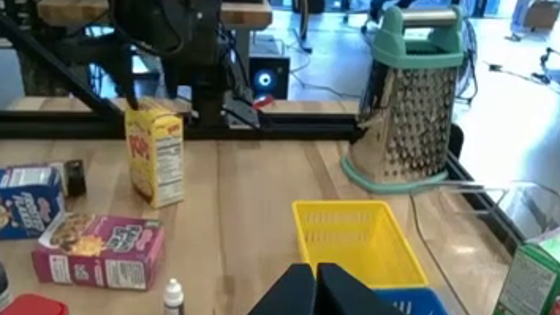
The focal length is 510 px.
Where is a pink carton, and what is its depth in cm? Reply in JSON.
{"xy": [97, 250], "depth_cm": 51.6}
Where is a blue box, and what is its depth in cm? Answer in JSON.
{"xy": [5, 200], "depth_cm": 55.9}
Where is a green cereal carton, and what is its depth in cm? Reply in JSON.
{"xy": [557, 261], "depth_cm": 40.3}
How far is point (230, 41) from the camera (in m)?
0.80
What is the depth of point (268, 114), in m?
0.91
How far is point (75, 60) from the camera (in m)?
0.54
